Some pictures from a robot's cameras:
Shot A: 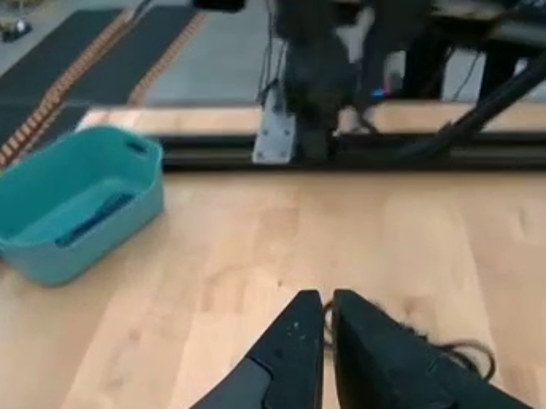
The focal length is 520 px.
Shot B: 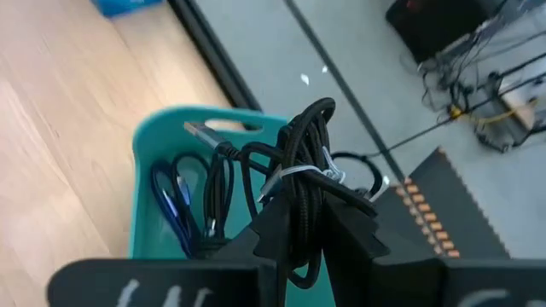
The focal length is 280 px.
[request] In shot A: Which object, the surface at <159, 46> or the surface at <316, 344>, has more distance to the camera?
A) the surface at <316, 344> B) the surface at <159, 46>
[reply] B
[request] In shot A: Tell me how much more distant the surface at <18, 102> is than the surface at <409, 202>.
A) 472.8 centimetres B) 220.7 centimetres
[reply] B
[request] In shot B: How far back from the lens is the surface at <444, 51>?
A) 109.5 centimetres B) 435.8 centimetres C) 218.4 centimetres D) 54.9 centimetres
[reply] C
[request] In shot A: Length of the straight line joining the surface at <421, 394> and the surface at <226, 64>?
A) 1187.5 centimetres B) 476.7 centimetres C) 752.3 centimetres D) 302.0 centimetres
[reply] D
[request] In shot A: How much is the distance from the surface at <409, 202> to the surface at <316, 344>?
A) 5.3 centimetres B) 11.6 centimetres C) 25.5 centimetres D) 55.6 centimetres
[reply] D
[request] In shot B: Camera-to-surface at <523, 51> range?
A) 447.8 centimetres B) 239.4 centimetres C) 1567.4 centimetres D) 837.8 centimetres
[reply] B
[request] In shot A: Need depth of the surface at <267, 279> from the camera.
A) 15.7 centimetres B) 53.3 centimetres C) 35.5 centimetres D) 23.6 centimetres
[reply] B
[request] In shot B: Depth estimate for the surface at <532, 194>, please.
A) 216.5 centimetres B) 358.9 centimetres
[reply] A
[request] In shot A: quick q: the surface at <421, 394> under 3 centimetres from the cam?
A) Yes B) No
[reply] B
